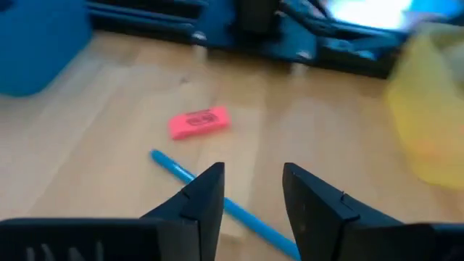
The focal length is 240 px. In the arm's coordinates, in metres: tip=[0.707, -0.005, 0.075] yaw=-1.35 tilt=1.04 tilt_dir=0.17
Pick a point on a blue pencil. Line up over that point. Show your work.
Blue pencil: pixel (280, 242)
Spot straight below the gripper: (242, 219)
Gap right in the image ≈ 0.026 m
Gap up in the image ≈ -0.014 m
Image right, in the arm's axes = (cos(yaw), sin(yaw)) = (cos(-1.35), sin(-1.35)) = (0.219, -0.976)
Image up, in the arm's axes = (-sin(yaw), cos(yaw)) = (0.976, 0.219)
Move = gap right · image right + gap up · image up = 0.026 · (0.219, -0.976) + (-0.014) · (0.976, 0.219) = (-0.008, -0.028) m
New position = tip + move = (0.707, -0.005) + (-0.008, -0.028) = (0.699, -0.033) m
Distance to move = √((-0.008)² + (-0.028)²) = 0.029 m
Already lined up (within 0.02 m)? 0.029 ≥ 0.02, so no
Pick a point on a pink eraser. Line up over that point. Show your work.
Pink eraser: pixel (192, 123)
Spot straight below the gripper: (242, 219)
Gap right in the image ≈ -0.041 m
Gap up in the image ≈ 0.077 m
Image right, in the arm's axes = (cos(yaw), sin(yaw)) = (cos(-1.35), sin(-1.35)) = (0.219, -0.976)
Image up, in the arm's axes = (-sin(yaw), cos(yaw)) = (0.976, 0.219)
Move = gap right · image right + gap up · image up = -0.041 · (0.219, -0.976) + 0.077 · (0.976, 0.219) = (0.066, 0.057) m
New position = tip + move = (0.707, -0.005) + (0.066, 0.057) = (0.773, 0.052) m
Distance to move = √(0.066² + 0.057²) = 0.087 m
Already lined up (within 0.02 m)? 0.087 ≥ 0.02, so no
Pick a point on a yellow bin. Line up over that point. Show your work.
Yellow bin: pixel (425, 87)
Spot straight below the gripper: (242, 219)
Gap right in the image ≈ 0.139 m
Gap up in the image ≈ 0.087 m
Image right, in the arm's axes = (cos(yaw), sin(yaw)) = (cos(-1.35), sin(-1.35)) = (0.219, -0.976)
Image up, in the arm's axes = (-sin(yaw), cos(yaw)) = (0.976, 0.219)
Move = gap right · image right + gap up · image up = 0.139 · (0.219, -0.976) + 0.087 · (0.976, 0.219) = (0.115, -0.117) m
New position = tip + move = (0.707, -0.005) + (0.115, -0.117) = (0.822, -0.122) m
Distance to move = √(0.115² + (-0.117)²) = 0.164 m
Already lined up (within 0.02 m)? 0.164 ≥ 0.02, so no
